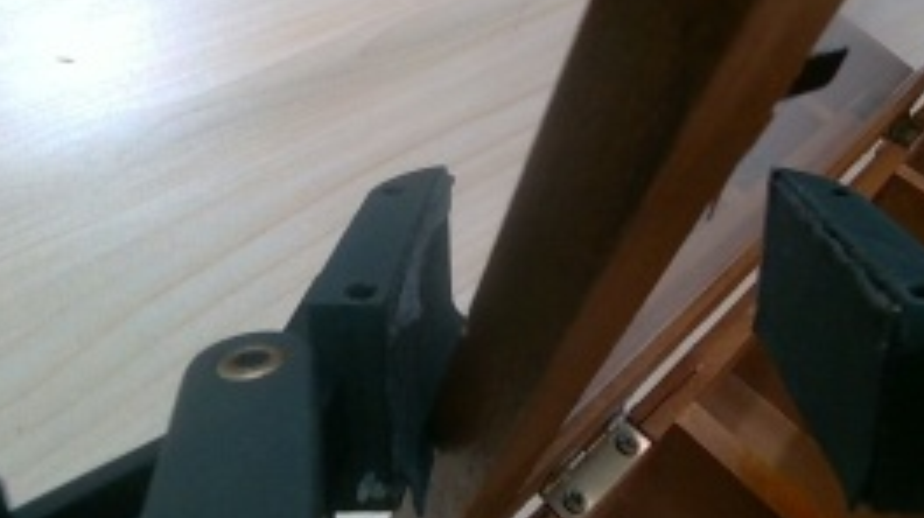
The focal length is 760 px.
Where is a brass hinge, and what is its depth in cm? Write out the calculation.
Pixel: (589, 474)
Edges: (557, 510), (636, 431)
Size in the image = √((636 − 557)² + (510 − 431)²) = 112 px
True size ≈ 2.2 cm
Depth = focal length × true size / size in the image = 760 × 2.2 / 112 = 14.9 cm
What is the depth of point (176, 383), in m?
0.182
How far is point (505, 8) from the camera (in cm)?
34.2
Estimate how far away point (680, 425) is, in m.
0.151
